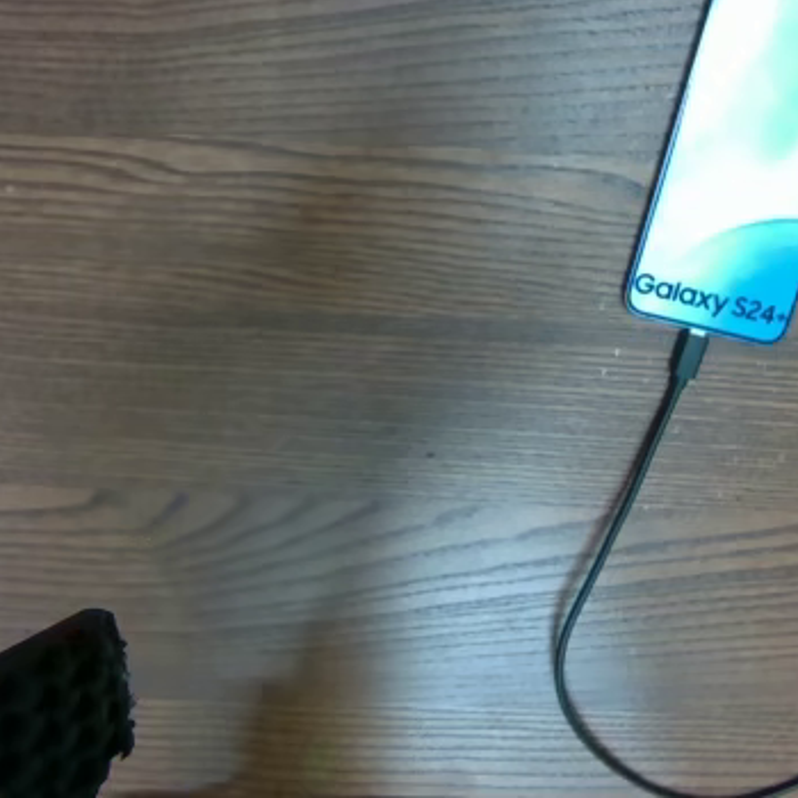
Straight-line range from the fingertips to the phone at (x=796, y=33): 29.4 centimeters.
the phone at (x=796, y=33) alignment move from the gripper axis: Right by 12.6 centimeters and up by 7.1 centimeters.
